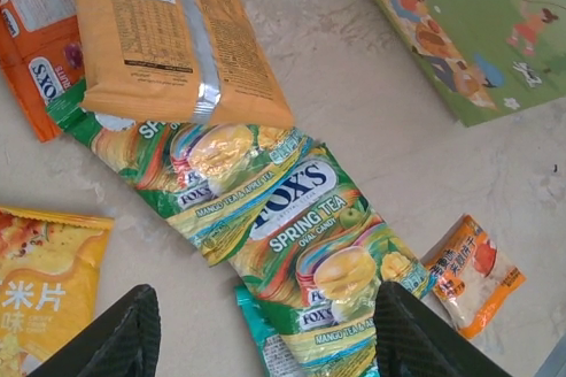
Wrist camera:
Would the orange-red packet @ x=475, y=276 make it through a 0.035 metres-wide passage? Reply YES or NO.
Answer: NO
Estimate depth: the orange-red packet @ x=475, y=276. Use metres. Answer in a sentence.
Answer: From the lens, the orange-red packet @ x=475, y=276 is about 0.408 metres away.
